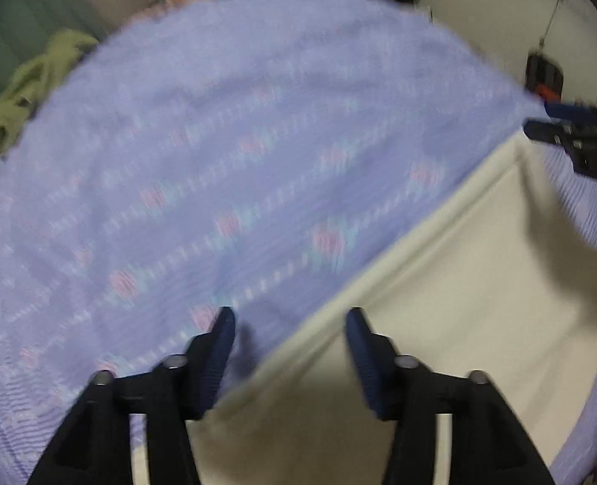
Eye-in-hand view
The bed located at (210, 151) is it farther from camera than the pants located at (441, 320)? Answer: Yes
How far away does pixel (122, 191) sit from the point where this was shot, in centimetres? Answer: Its depth is about 17.8 cm.
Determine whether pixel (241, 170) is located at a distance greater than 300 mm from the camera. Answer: No
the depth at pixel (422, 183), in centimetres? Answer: Close to 16.8 cm.
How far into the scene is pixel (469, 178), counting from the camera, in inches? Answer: Estimated at 6.6 in.
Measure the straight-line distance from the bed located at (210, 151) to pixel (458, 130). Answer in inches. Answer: I'd say 8.8 in.
